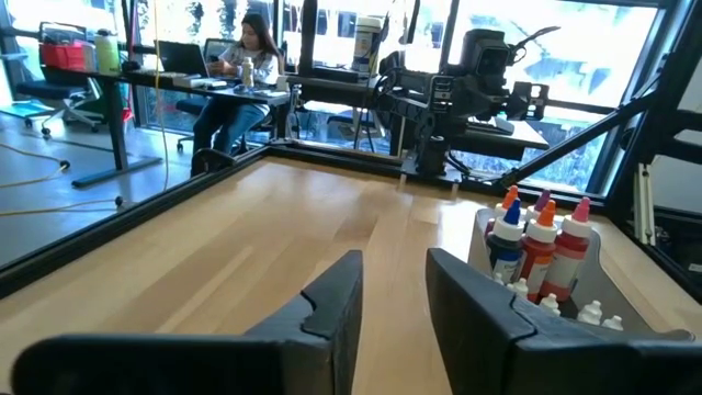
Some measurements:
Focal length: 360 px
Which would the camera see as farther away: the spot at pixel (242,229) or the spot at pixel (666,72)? spot at pixel (666,72)
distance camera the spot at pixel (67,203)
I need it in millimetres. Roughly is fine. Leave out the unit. 2012
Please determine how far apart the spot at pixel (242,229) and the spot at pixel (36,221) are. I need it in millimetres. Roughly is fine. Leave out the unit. 1998
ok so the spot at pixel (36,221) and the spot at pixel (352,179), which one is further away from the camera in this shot spot at pixel (36,221)
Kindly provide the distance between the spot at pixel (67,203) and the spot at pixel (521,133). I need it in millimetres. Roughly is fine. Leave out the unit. 2354
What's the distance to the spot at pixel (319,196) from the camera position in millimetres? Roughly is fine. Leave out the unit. 607
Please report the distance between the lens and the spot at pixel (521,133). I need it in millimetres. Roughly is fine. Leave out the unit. 993
